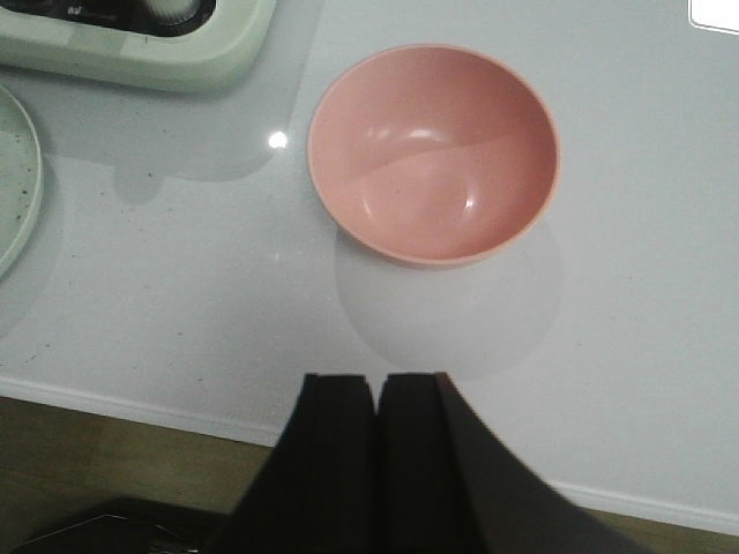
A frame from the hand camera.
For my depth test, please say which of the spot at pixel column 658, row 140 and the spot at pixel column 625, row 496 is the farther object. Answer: The spot at pixel column 658, row 140
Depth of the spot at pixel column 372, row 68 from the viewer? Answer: 12.7 inches
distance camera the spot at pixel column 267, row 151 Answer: 14.6 inches
